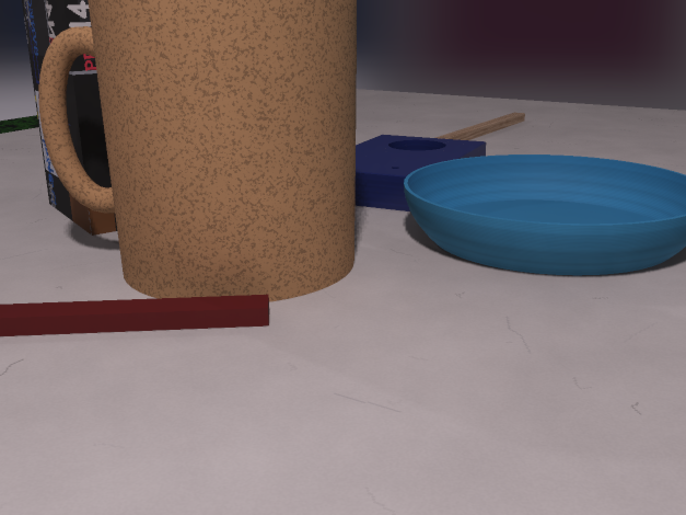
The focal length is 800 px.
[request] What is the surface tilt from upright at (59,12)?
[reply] Around 1°
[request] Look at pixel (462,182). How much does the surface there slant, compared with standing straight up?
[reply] Around 26°
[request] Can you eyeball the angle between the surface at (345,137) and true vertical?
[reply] Around 1°
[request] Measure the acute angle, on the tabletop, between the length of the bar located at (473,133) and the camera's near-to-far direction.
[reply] Around 35°
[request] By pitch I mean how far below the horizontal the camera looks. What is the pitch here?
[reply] Around 18°
